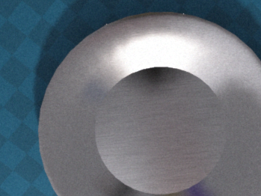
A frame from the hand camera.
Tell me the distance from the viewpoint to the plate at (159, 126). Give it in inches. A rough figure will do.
Around 13 in
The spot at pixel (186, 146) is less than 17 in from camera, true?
Yes
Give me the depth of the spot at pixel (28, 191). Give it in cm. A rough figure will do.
Around 34 cm
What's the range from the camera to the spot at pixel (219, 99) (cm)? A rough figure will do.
Around 32 cm
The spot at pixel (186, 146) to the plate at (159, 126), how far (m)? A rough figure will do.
Around 0.03 m
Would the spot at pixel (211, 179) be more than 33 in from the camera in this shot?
No
